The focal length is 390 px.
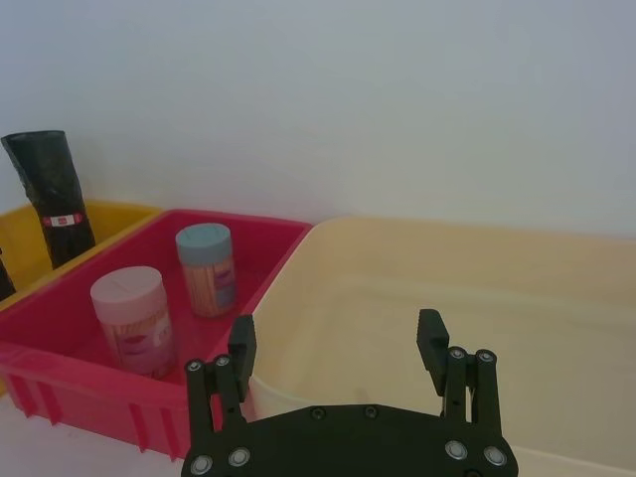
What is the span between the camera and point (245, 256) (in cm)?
43.8

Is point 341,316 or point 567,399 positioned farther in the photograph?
point 341,316

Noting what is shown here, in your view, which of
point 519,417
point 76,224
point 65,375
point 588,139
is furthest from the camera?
point 76,224

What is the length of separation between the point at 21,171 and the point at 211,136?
0.182 metres

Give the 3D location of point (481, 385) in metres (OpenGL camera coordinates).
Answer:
(0.055, -0.050, -0.132)

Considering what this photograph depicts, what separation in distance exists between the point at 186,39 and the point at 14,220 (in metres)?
0.268

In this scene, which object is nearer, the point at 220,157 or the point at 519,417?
the point at 519,417

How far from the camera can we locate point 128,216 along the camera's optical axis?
45.8 cm

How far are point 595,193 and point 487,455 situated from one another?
334mm

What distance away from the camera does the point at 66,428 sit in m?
0.271

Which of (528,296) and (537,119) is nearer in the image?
(537,119)

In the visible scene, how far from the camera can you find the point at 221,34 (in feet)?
1.219

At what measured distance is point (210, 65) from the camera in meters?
0.387

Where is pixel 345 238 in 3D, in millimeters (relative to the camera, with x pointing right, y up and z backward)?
(27, -1, -413)

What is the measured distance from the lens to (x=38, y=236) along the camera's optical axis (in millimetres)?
443

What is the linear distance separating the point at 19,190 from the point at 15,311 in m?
0.313

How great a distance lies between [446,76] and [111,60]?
0.339 metres

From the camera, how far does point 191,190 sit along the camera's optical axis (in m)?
0.451

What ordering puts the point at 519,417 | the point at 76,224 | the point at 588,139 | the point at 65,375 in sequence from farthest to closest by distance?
1. the point at 76,224
2. the point at 588,139
3. the point at 519,417
4. the point at 65,375

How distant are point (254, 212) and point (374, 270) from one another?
5.86 inches

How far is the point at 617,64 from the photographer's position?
0.297 metres

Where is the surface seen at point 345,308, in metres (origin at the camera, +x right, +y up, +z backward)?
(0.026, -0.071, -0.392)

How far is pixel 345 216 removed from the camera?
422 millimetres
